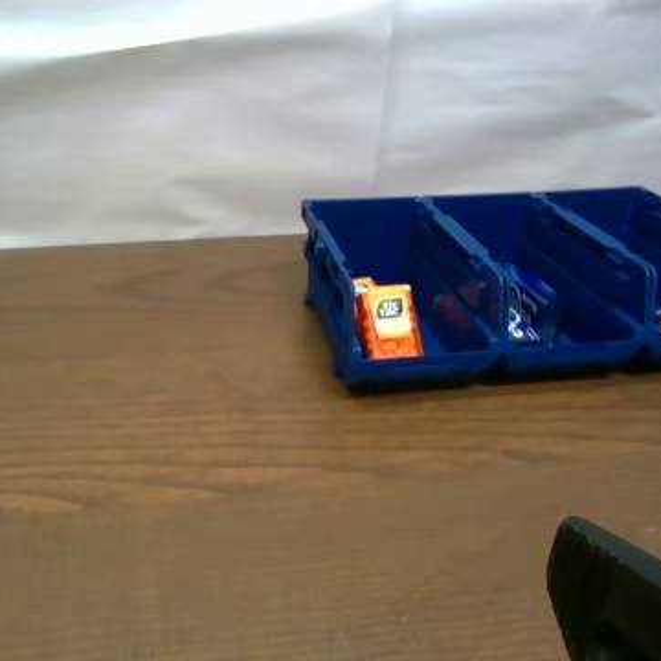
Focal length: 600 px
Q1. What direction, left or right, puts the gripper in line with the blue tray at (x=632, y=256)?
A1. right

Q2. How far from the camera would you say the blue tray at (x=632, y=256) is? Roughly is fine.
A2. ~388 millimeters

